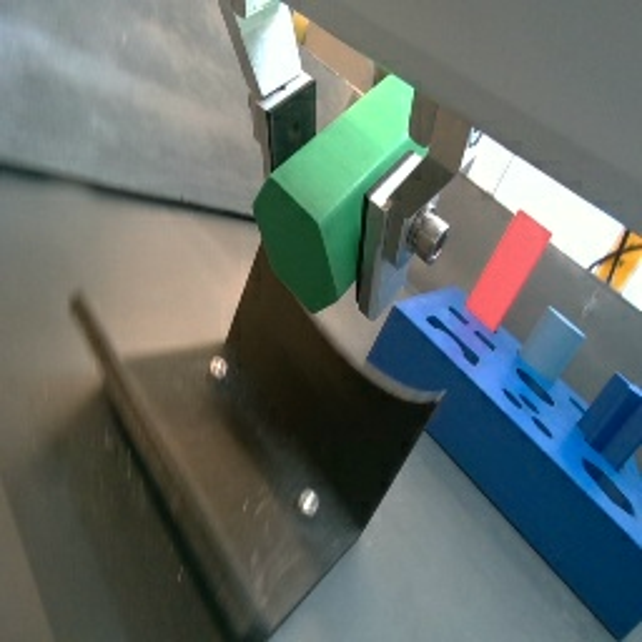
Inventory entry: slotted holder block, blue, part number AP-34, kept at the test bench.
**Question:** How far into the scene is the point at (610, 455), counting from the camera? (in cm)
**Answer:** 33.8 cm.

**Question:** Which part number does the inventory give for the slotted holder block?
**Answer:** The inventory lists the slotted holder block as part number AP-34.

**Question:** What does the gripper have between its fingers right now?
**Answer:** A green block with angled sides

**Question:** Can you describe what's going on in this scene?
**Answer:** A robot gripper is holding a green block above a grey work surface, close to a dark, bent holder fastened with two screws. Nearby is a blue block with shaped slots, and several colored pieces stand up from it. The view is tilted, and a bright area shows in the background.

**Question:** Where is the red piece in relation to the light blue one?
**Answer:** The red piece stands next to the light blue piece, and both are in the top of the slotted blue block.

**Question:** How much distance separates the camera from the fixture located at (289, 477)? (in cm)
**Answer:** 19.7 cm.

